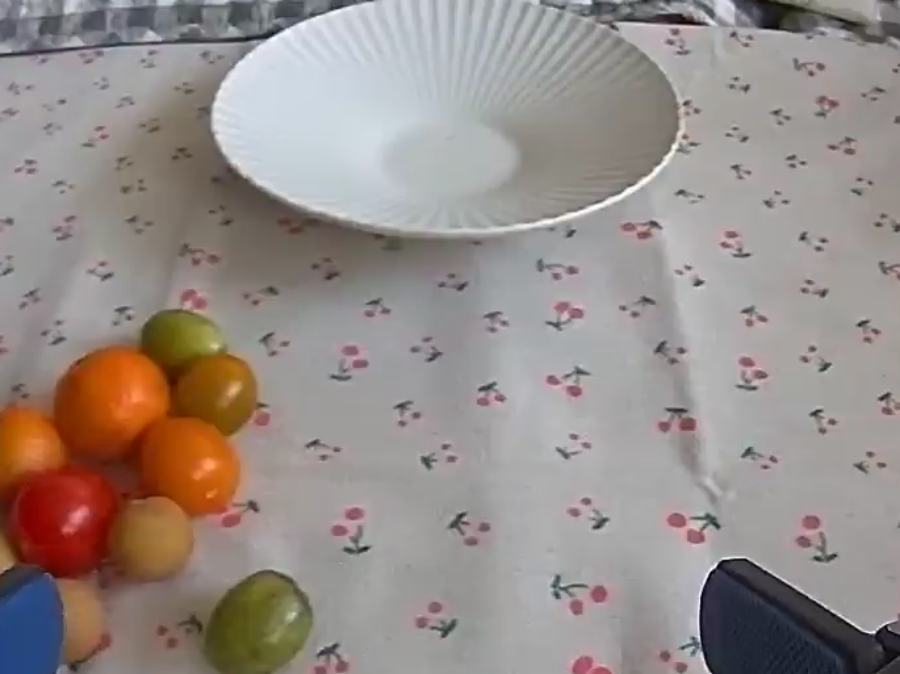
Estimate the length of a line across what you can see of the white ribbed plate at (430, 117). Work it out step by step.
True size ≈ 21.8 cm
Opposite edges: (213, 115), (679, 115)
Apparent size = 679 - 213 = 466 px
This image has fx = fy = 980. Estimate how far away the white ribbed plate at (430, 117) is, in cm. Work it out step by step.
Distance = focal length × true size / apparent size = 980 × 21.8 / 466 = 45.8 cm
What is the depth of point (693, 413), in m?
0.351
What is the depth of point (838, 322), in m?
0.379
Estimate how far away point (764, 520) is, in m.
0.313
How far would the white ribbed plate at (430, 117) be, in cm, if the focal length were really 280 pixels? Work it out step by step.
Distance = focal length × true size / apparent size = 280 × 21.8 / 466 = 13.1 cm
